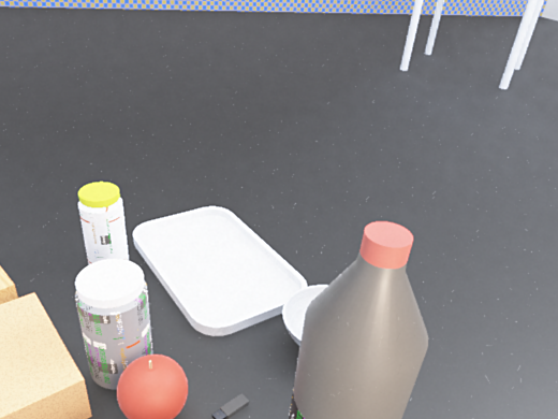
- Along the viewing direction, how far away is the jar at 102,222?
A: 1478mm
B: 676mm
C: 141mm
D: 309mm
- B
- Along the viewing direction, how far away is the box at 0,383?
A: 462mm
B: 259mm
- A
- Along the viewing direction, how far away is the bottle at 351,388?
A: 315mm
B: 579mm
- A
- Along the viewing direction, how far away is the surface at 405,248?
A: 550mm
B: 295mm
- B
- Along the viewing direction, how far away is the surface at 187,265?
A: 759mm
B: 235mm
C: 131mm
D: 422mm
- A
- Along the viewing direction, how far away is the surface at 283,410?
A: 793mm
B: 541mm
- B
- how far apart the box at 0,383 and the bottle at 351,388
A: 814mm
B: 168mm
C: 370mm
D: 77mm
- C
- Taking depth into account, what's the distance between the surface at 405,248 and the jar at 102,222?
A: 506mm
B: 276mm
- A
